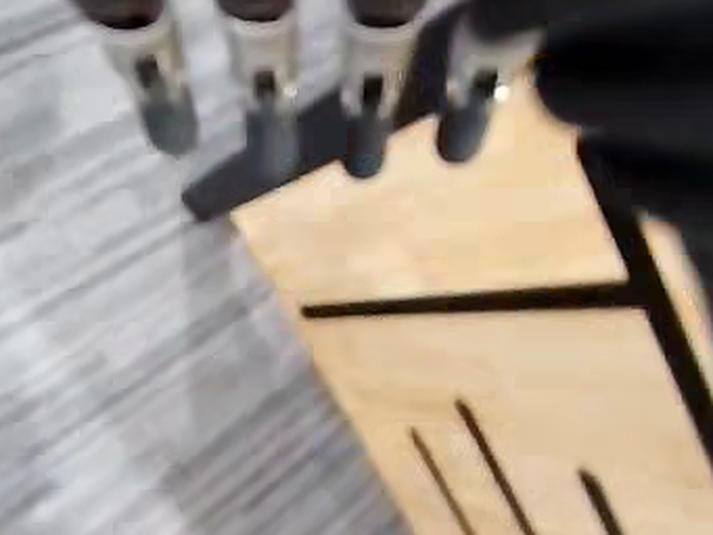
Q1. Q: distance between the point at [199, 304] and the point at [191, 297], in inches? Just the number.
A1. 0.5

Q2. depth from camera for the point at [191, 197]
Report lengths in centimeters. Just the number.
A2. 68.2

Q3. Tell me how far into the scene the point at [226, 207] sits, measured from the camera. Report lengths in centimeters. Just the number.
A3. 69.5

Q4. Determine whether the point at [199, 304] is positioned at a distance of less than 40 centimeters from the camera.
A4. no

